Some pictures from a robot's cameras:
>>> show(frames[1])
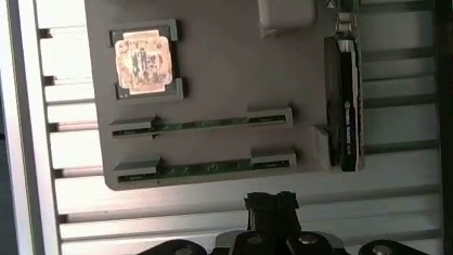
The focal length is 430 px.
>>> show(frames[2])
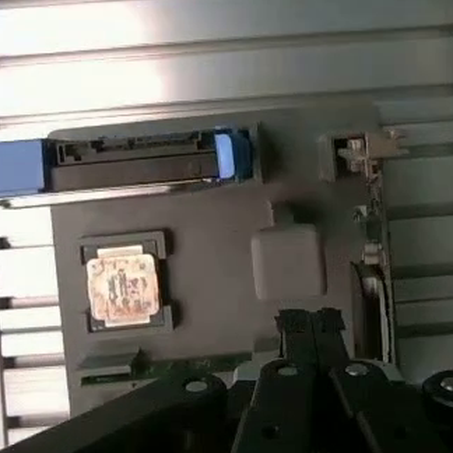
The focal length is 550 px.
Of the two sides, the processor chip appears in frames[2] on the left.
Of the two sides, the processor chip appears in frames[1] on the left.
